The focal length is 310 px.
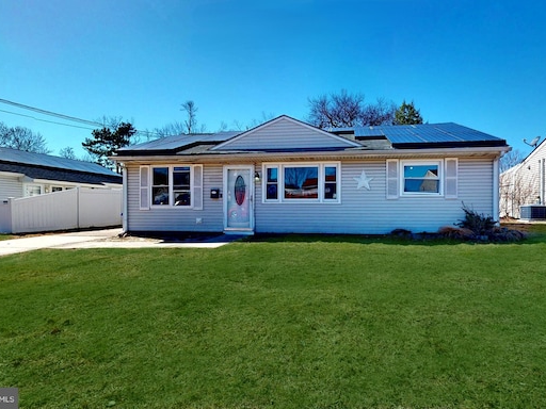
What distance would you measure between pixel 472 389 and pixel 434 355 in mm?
471

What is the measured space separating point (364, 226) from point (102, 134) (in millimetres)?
35982

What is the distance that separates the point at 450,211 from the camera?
9351 millimetres

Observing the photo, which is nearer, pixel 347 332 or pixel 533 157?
pixel 347 332

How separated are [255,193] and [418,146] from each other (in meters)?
5.45

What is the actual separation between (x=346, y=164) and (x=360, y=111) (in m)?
23.7

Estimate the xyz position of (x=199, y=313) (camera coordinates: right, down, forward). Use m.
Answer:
(-0.85, 1.29, 3.73)

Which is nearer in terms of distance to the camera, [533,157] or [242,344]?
[242,344]

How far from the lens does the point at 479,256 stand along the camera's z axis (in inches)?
244

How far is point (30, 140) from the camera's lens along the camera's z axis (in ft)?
145

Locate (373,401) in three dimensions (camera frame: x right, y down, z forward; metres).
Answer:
(0.68, 1.33, 2.06)

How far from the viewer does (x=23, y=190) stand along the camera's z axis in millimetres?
19850

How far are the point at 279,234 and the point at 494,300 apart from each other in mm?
6965

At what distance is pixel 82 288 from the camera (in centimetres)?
483

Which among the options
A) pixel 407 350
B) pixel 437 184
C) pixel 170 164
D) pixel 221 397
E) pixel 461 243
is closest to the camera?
pixel 221 397

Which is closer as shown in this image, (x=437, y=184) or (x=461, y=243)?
(x=461, y=243)

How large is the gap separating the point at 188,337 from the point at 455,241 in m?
7.84

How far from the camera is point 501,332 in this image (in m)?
2.93

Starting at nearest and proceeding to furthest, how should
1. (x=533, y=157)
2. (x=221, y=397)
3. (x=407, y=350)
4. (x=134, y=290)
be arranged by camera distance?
(x=221, y=397) → (x=407, y=350) → (x=134, y=290) → (x=533, y=157)

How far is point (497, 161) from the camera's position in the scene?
8998 mm

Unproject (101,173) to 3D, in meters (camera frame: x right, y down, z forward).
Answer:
(-14.51, -2.69, 27.59)

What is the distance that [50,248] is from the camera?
8.53 meters

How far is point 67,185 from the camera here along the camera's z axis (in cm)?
2176
